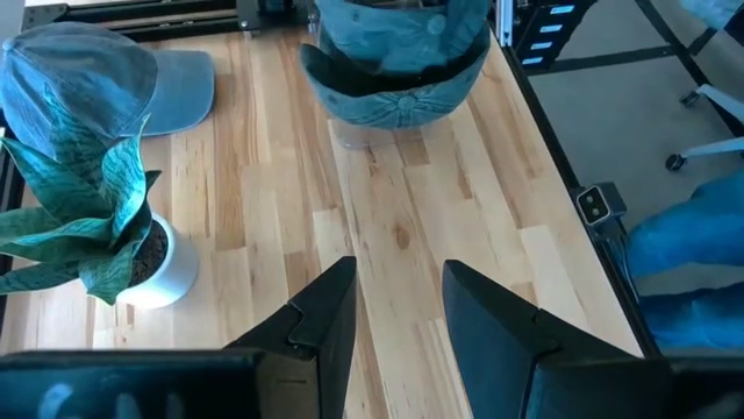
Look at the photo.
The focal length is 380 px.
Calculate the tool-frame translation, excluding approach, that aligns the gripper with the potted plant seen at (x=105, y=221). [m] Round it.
Left by 0.23 m, down by 0.06 m.
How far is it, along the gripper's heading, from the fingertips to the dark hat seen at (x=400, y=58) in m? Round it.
Approx. 0.29 m.
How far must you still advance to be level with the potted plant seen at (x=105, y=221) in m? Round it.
Approx. 0.19 m.
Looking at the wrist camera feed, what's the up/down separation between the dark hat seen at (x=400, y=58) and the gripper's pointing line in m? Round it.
Up by 0.07 m.
